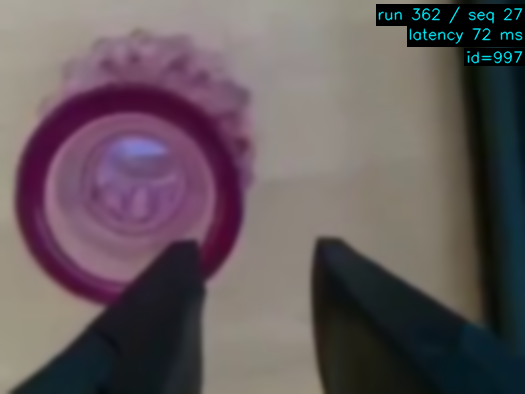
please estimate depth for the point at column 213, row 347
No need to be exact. approximately 23 centimeters
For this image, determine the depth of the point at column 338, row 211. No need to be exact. approximately 23 centimeters
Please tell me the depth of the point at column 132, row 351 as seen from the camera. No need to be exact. approximately 7 centimeters
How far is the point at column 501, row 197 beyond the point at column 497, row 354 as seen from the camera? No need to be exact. approximately 15 centimeters
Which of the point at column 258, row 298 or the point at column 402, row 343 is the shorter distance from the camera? the point at column 402, row 343
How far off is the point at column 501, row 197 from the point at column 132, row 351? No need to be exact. approximately 18 centimeters
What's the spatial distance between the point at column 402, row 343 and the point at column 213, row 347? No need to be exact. approximately 16 centimeters
